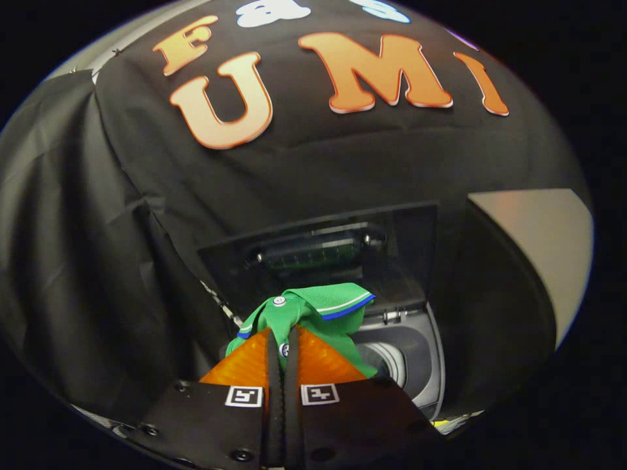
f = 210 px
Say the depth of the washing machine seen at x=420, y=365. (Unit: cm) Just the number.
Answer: 24.3
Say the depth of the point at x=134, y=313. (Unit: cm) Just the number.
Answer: 49.5
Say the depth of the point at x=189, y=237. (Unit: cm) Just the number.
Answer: 70.3
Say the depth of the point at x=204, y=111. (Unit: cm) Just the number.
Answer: 46.6
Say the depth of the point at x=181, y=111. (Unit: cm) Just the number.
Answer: 45.6
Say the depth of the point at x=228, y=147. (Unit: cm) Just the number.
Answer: 54.6
